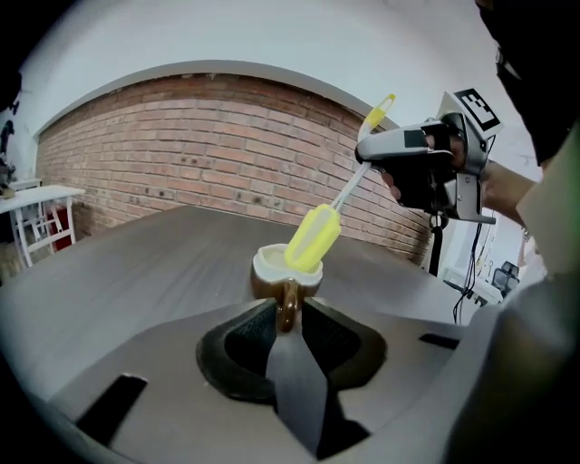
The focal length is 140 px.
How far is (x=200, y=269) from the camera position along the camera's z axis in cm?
20.1

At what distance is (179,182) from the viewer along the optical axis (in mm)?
542

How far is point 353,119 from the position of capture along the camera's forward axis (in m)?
0.58

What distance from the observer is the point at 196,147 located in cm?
51.1

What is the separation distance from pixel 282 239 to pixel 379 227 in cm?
68.3

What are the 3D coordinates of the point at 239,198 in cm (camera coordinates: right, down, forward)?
(-24.3, -16.0, 61.7)

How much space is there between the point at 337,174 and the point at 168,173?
0.87m

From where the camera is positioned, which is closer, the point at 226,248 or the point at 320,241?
the point at 320,241

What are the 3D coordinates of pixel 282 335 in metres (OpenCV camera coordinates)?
(-0.009, 0.117, 0.131)

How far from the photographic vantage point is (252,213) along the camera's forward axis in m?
0.65

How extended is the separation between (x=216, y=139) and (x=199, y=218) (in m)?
0.40

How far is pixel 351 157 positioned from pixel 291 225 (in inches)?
19.20

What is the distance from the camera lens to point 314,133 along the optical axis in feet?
1.91

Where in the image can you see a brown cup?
(286, 275)

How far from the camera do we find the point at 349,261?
409mm

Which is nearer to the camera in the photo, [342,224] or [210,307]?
[210,307]

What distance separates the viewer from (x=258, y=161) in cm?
58.4
